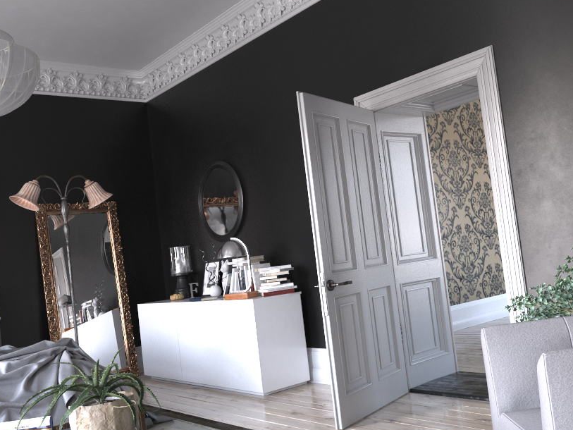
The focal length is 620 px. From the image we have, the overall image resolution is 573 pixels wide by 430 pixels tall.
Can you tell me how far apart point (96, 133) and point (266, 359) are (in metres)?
4.01

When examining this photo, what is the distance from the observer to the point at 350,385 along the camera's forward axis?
445 cm

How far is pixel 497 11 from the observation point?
14.1ft

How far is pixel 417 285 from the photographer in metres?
5.45

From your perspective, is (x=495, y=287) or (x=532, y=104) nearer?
(x=532, y=104)

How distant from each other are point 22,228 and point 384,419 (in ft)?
16.2

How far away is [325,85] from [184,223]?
118 inches

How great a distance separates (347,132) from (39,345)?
298 centimetres

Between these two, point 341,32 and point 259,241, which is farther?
point 259,241

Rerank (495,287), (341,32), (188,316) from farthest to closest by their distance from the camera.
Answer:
(495,287)
(188,316)
(341,32)

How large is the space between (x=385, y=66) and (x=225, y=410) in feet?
10.4

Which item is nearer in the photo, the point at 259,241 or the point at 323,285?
the point at 323,285

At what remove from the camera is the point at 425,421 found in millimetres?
4211

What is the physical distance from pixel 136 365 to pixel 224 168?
108 inches

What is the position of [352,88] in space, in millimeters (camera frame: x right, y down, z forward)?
(575, -1109, 5461)

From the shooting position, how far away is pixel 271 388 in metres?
5.65

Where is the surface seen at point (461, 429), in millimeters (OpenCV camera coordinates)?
(1114, 1368, 3939)

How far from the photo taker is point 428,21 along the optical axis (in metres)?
4.78

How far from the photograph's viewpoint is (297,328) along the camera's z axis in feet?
19.4

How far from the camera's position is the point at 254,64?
657cm

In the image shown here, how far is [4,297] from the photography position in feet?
23.4

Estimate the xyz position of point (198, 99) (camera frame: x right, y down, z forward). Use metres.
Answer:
(-1.04, -1.38, 7.47)

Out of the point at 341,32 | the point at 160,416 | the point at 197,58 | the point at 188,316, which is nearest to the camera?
the point at 160,416
